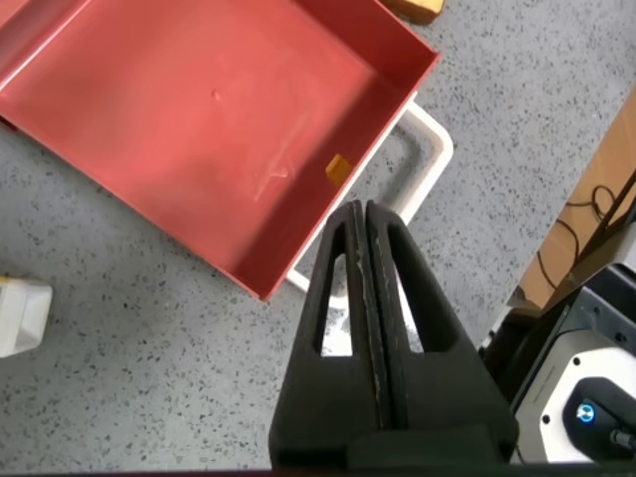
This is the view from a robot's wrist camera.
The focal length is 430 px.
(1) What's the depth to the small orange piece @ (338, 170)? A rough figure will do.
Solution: 286 mm
